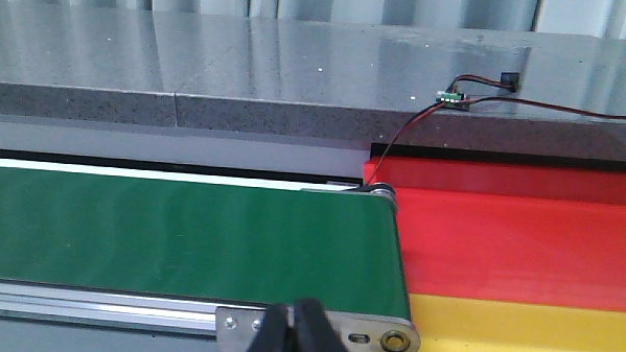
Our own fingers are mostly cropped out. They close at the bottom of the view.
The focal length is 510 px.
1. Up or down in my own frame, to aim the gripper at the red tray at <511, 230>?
Move the gripper down.
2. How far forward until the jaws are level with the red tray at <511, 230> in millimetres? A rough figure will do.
368 mm along the approach axis.
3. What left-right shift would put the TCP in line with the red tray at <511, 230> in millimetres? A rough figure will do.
From here, 212 mm right.
